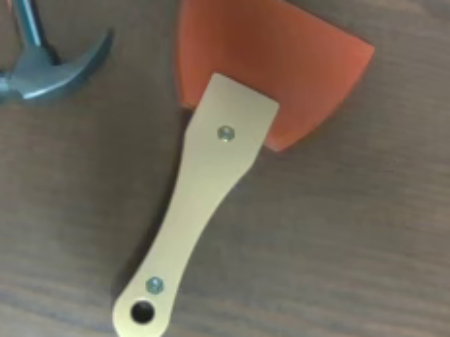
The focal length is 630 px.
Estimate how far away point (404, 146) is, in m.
0.311
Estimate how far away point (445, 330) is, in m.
0.306
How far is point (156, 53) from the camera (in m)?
0.298
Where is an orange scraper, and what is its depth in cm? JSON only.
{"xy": [268, 64], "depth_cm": 29.6}
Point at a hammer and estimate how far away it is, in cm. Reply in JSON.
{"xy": [39, 78], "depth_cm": 27.8}
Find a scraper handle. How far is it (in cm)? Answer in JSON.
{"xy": [229, 126], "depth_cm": 28.4}
